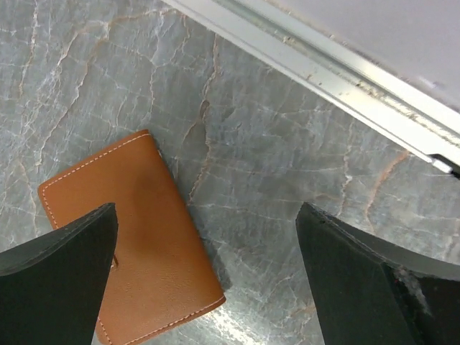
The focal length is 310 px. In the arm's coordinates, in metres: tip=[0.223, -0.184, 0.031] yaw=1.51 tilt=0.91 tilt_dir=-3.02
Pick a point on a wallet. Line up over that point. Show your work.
Wallet: pixel (163, 289)
Spot straight below the gripper: (217, 203)
Error right in the image: about -0.027 m
Error up in the image: about -0.046 m
Image right, in the arm's axes = (cos(yaw), sin(yaw)) = (cos(1.51), sin(1.51)) = (0.061, 0.998)
Image up, in the arm's axes = (-sin(yaw), cos(yaw)) = (-0.998, 0.061)
Move = error right * image right + error up * image up = -0.027 * (0.061, 0.998) + (-0.046) * (-0.998, 0.061) = (0.044, -0.030) m
Target = tip + move = (0.223, -0.184) + (0.044, -0.030) = (0.267, -0.214) m
Distance to move = sqrt(0.044^2 + (-0.030)^2) = 0.053 m
Lined up already (within 0.02 m)? 0.053 >= 0.02, so no
